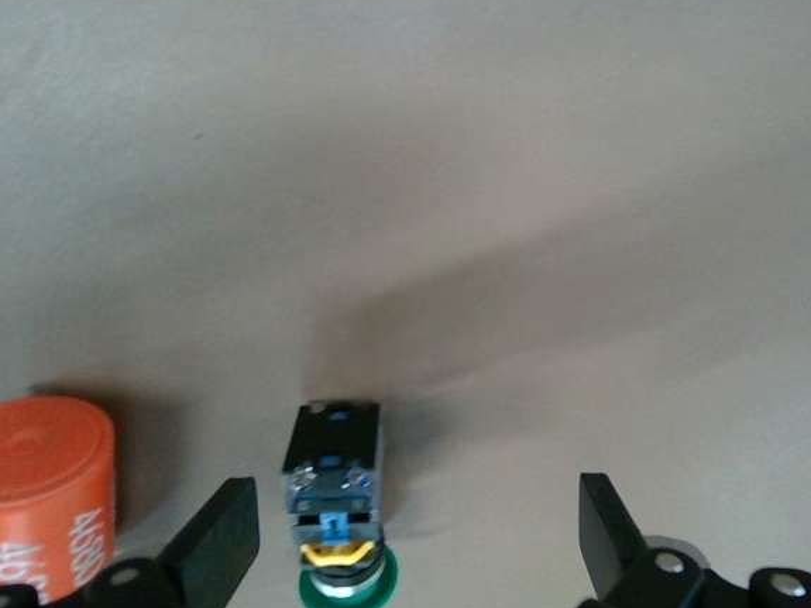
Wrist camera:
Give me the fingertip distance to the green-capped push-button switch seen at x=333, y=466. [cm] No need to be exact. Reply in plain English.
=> Straight-line range from the fingertips to the green-capped push-button switch seen at x=333, y=466: 3 cm.
